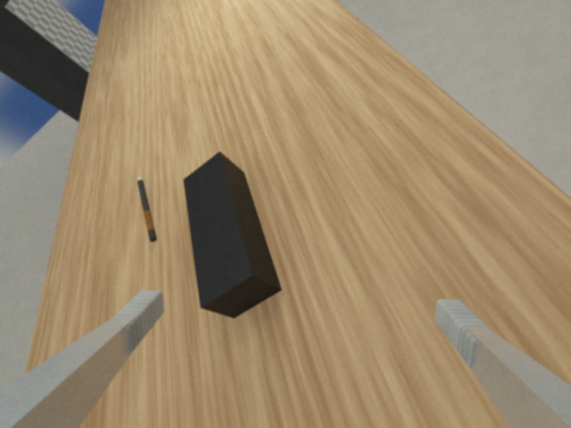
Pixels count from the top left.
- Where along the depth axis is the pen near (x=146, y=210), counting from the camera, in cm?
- 40.3cm
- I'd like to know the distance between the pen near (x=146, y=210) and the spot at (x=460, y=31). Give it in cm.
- 153.7cm
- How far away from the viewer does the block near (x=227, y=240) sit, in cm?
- 25.6cm
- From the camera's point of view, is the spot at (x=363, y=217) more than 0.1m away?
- yes
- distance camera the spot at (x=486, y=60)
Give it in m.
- 1.247m
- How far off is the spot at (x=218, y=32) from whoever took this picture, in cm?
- 55.1cm
